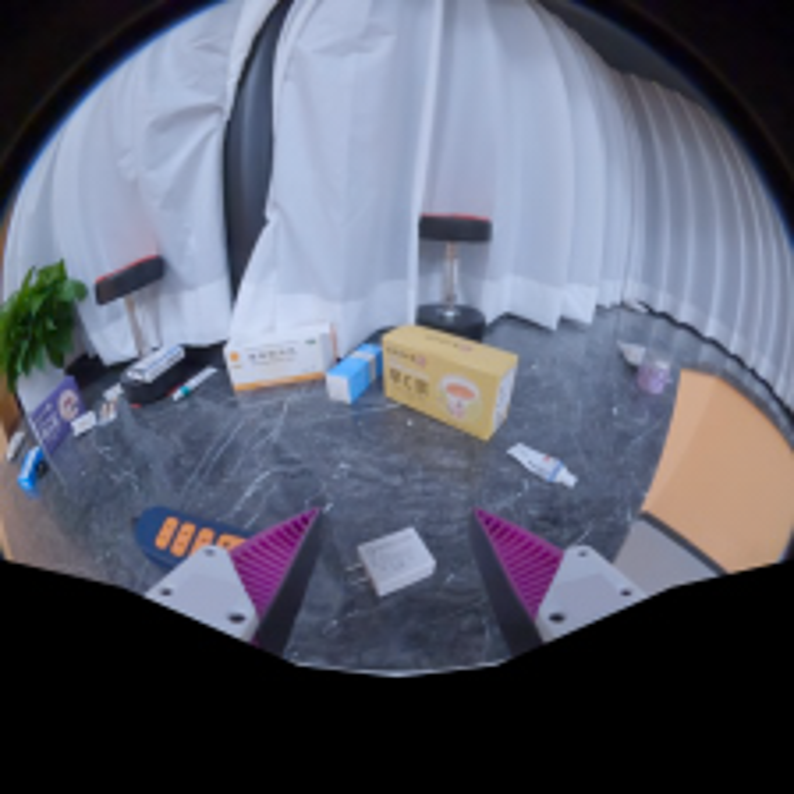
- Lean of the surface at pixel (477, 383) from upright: 3°
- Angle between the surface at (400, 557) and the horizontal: 1°
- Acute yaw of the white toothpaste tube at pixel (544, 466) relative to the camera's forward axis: 36°
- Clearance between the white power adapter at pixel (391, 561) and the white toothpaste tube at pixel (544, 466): 6.8 in
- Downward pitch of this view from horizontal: 33°
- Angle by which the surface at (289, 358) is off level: 84°
